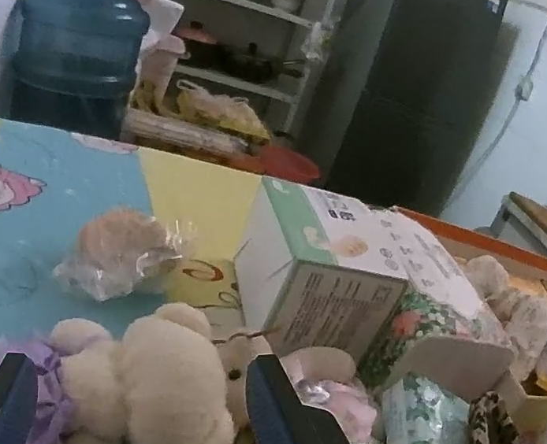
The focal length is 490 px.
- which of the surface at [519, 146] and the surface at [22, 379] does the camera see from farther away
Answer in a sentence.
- The surface at [519, 146] is farther.
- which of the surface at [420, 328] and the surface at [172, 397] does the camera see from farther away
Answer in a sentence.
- The surface at [420, 328] is farther.
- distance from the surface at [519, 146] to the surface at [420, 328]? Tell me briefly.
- Looks like 2.10 m.
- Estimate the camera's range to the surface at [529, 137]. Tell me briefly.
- 1.94 m, roughly.
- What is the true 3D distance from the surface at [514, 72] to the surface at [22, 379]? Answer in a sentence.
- They're about 2.43 m apart.
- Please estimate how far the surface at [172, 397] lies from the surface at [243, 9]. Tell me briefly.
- About 2.21 m.
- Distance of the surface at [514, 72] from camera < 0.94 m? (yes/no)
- No.
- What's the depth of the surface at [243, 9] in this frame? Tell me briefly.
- About 2.10 m.
